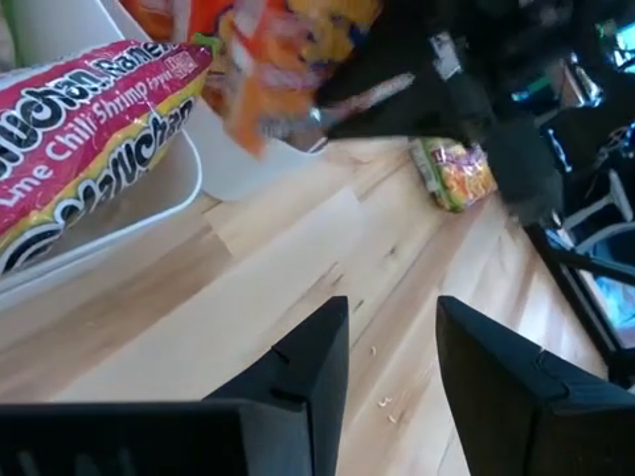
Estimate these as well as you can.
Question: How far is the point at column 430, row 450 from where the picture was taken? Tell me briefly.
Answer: The point at column 430, row 450 lies at roughly 32.7 centimetres from the camera.

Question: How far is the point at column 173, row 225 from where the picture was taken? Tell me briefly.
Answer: The point at column 173, row 225 lies at roughly 26.1 centimetres from the camera.

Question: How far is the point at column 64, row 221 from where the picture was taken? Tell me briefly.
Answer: The point at column 64, row 221 lies at roughly 12.0 centimetres from the camera.

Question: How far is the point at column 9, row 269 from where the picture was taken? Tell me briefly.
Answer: The point at column 9, row 269 lies at roughly 10.8 centimetres from the camera.

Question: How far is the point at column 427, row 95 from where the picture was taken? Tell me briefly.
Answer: The point at column 427, row 95 lies at roughly 19.9 centimetres from the camera.

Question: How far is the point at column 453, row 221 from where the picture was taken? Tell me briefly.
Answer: The point at column 453, row 221 lies at roughly 49.9 centimetres from the camera.

